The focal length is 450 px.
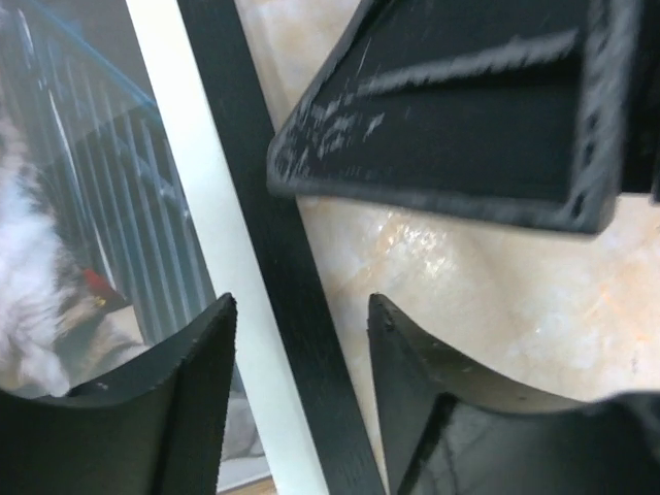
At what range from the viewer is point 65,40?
6.85 inches

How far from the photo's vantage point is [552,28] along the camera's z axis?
0.224 ft

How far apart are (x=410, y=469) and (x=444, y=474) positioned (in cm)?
1.8

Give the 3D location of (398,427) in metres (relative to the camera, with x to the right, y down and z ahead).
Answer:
(0.014, 0.036, 0.091)

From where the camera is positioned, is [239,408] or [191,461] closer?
[191,461]

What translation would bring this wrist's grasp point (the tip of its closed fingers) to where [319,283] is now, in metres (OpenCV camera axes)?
(0.004, -0.005, 0.034)

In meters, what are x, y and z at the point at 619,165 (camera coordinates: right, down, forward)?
(0.039, -0.011, 0.062)

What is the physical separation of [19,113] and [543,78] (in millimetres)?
193

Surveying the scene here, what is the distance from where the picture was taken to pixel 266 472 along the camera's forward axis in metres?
0.186

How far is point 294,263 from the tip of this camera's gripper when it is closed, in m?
0.035

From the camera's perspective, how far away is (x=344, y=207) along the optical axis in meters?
0.184

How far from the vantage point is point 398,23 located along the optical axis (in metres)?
0.087

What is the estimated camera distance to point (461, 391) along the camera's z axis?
7.3 cm

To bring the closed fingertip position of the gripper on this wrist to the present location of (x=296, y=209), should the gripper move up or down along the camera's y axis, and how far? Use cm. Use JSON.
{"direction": "up", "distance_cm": 3.5}

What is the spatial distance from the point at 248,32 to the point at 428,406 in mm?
165

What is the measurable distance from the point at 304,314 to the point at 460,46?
12.5 centimetres

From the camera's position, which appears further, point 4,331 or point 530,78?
point 4,331

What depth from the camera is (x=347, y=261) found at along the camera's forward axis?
184mm

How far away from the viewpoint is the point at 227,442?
0.184 meters

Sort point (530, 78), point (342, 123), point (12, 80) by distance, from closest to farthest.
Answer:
point (530, 78), point (342, 123), point (12, 80)

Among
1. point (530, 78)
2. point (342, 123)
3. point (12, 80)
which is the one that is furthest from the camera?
point (12, 80)

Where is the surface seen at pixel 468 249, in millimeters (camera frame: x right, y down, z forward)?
(57, 1, 187)

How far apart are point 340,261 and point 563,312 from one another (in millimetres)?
95

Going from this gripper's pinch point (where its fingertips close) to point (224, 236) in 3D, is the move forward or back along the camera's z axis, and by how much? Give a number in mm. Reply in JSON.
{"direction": "forward", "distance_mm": 32}

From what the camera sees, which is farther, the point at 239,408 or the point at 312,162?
the point at 239,408

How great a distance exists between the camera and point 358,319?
7.31 inches

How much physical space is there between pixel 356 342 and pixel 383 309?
63 millimetres
